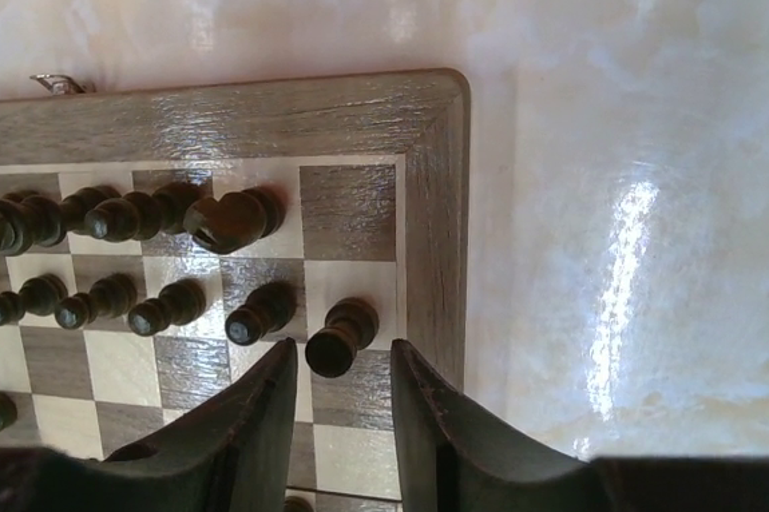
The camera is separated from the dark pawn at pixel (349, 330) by 15 centimetres.
